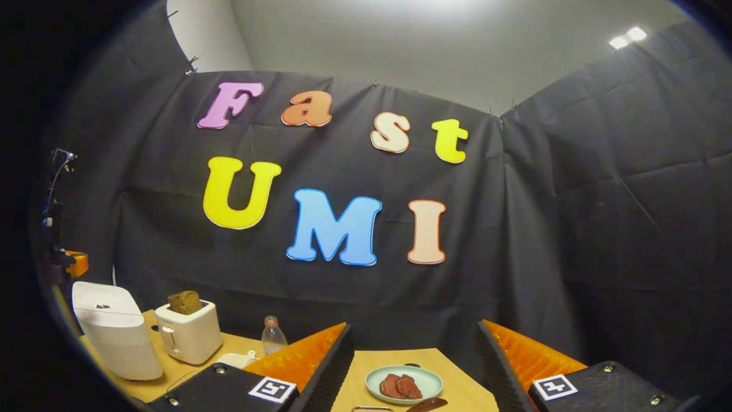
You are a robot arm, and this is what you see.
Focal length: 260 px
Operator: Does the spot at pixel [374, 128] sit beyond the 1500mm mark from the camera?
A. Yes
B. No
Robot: B
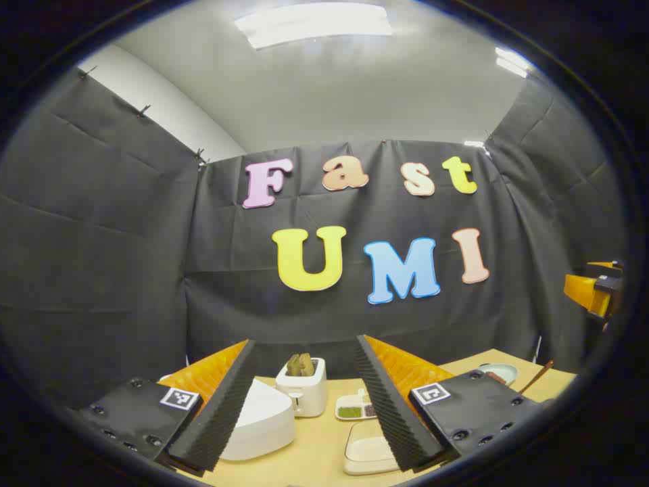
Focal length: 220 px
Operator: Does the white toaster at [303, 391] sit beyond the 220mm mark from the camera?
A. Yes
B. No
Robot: A
